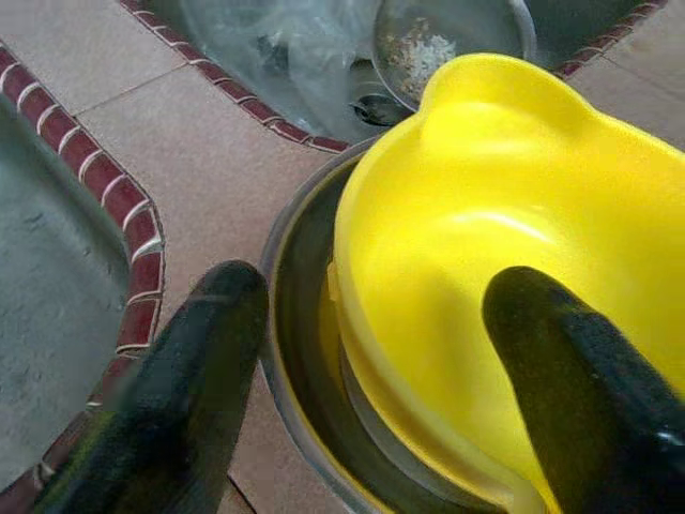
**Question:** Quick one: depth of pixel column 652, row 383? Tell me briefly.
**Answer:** Depth: 6.0 cm.

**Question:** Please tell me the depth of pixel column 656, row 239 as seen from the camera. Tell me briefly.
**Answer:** About 12.6 cm.

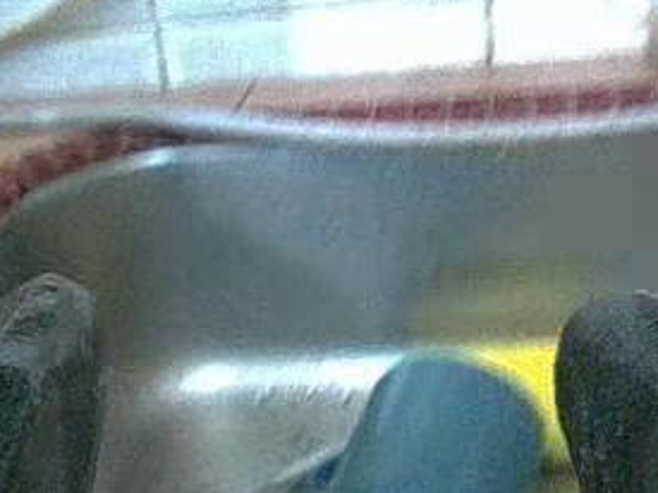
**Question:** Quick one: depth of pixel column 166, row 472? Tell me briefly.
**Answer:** Depth: 49.7 cm.

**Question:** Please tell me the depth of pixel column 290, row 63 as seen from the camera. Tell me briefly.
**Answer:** About 56.7 cm.

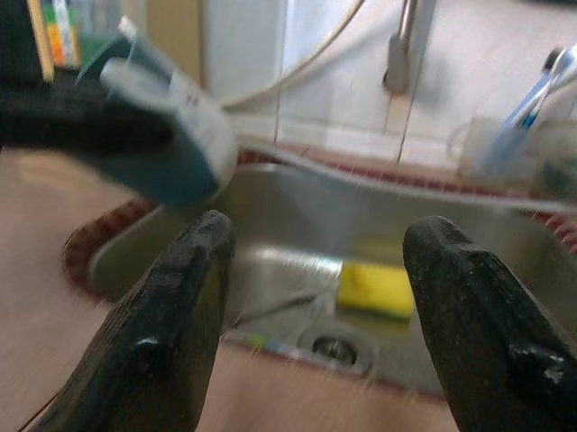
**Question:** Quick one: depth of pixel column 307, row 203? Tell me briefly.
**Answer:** Depth: 50.5 cm.

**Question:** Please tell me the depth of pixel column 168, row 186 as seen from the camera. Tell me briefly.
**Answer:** About 21.2 cm.

